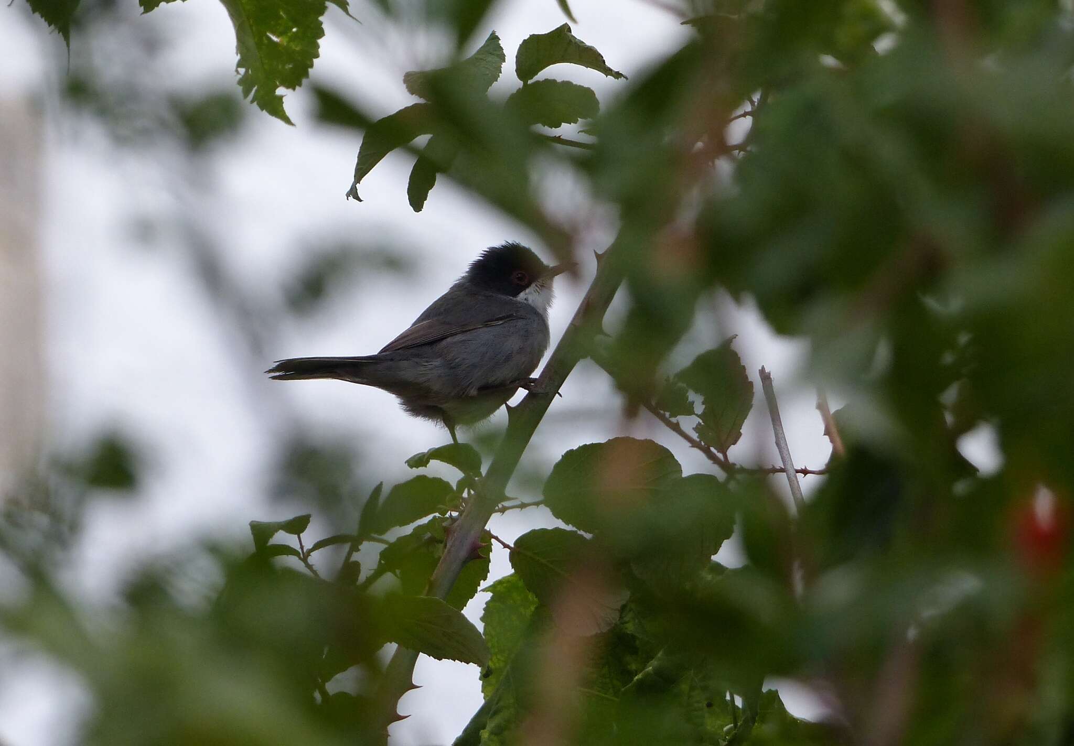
longest extent of the green leaf near x=608, y=481: 5.6 centimeters
breadth of the green leaf near x=608, y=481: 3.2 centimeters
width (the thin branch near x=506, y=467): 0.9 centimeters
distance the thin branch near x=506, y=467 to the green leaf near x=608, y=481: 5.1 centimeters
